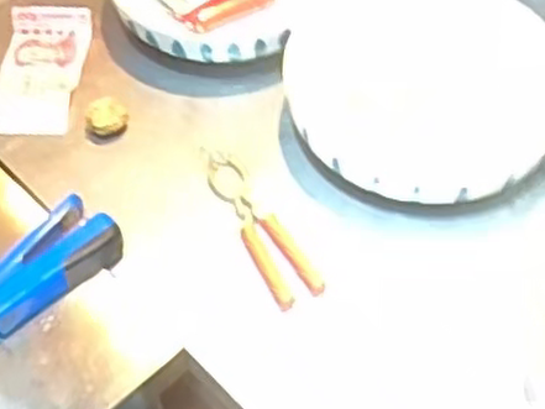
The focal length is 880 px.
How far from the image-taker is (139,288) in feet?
2.26

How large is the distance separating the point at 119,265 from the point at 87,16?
0.971 ft

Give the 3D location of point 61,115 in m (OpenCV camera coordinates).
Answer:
(-0.195, -0.082, 0.797)

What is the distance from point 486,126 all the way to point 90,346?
353mm

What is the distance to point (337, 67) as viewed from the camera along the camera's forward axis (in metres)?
0.74

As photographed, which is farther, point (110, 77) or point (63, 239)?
point (110, 77)

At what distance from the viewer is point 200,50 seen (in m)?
0.77

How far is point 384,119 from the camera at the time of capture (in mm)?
717

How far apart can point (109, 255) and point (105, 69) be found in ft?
0.75

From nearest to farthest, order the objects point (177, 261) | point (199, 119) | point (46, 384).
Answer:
point (46, 384), point (177, 261), point (199, 119)

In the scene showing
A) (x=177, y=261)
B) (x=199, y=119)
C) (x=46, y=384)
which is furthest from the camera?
(x=199, y=119)

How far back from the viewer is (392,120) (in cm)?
71.7

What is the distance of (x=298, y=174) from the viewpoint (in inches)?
29.58

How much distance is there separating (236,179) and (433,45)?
20.4cm

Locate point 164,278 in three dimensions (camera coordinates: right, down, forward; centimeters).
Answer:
(-8.5, 5.9, 69.4)

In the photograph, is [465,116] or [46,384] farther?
[465,116]

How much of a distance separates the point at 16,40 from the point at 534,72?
1.608 ft

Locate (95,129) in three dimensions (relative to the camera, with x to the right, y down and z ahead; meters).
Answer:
(-0.156, -0.066, 0.764)

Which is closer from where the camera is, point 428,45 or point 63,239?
point 63,239

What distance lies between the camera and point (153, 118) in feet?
2.66

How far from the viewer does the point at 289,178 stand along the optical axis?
0.74m

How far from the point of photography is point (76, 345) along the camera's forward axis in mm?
655

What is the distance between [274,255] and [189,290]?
73 mm
